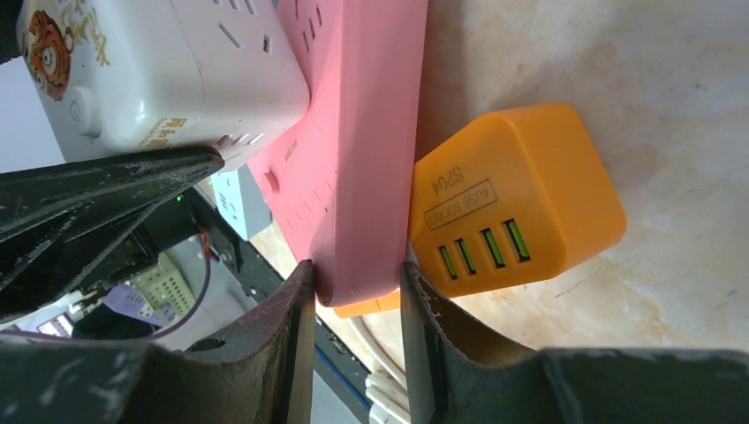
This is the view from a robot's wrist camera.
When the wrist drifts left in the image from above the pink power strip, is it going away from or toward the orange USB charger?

away from

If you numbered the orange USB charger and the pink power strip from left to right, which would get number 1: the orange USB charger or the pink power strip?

the pink power strip

